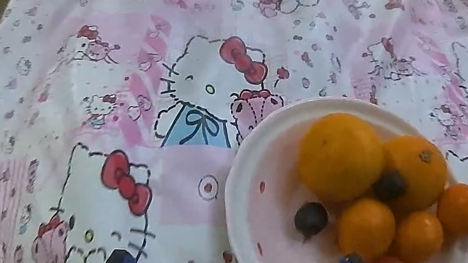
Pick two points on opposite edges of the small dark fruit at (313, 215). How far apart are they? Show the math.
Actual span ≈ 2.5 cm
Opposite edges: (298, 231), (323, 206)
Span in the image = √((323 − 298)² + (231 − 206)²) = 35 px
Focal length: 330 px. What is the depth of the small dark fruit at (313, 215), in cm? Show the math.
Depth = focal length × actual span / span in the image = 330 × 2.5 / 35 = 23.6 cm
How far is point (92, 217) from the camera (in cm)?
19.7
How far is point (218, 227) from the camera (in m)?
0.219
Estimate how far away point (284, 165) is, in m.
0.246
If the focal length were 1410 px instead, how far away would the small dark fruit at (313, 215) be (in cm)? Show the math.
Depth = focal length × actual span / span in the image = 1410 × 2.5 / 35 = 100.7 cm
